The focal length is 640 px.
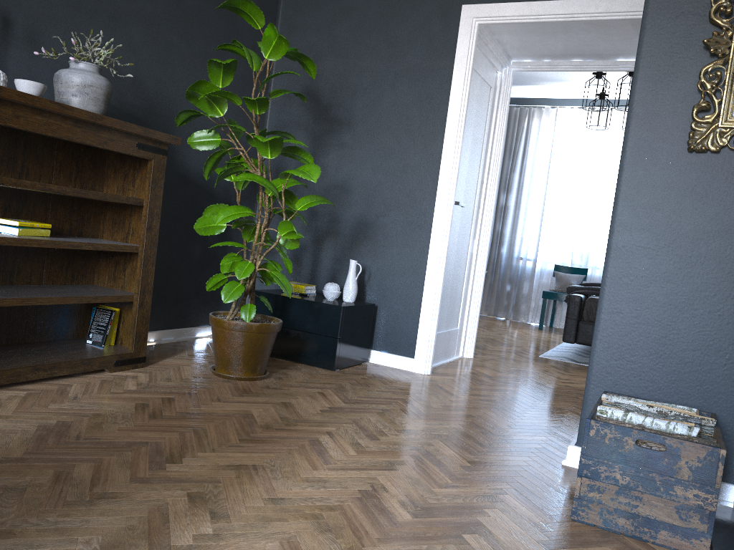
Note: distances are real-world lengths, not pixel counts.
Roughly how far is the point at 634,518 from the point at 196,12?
3483 millimetres

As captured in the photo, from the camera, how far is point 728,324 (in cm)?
230

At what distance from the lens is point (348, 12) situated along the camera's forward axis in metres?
4.24

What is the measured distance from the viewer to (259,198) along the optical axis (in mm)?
3254

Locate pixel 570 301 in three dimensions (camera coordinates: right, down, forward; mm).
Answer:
(1693, 133, 5296)

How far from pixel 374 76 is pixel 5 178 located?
7.97 ft

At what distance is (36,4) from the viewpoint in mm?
2880

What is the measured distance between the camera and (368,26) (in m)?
4.18

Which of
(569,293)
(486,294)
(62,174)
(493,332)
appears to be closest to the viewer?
(62,174)

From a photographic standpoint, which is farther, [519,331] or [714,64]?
[519,331]

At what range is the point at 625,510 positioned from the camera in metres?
1.90

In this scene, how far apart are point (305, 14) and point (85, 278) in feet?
7.80

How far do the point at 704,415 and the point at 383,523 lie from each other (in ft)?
4.22

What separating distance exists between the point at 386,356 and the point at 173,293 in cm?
140

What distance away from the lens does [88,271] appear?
3.29 m

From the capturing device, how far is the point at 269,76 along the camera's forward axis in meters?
3.18

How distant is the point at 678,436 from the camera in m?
1.90

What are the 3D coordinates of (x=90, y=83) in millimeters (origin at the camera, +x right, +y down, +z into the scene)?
(-1204, -880, 2770)

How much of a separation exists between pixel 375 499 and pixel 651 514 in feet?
2.67

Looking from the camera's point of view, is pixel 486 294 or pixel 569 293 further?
pixel 486 294

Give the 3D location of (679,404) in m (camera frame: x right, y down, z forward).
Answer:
(1.16, 0.45, 2.37)

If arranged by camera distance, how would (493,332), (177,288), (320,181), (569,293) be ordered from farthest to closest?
(493,332), (569,293), (320,181), (177,288)
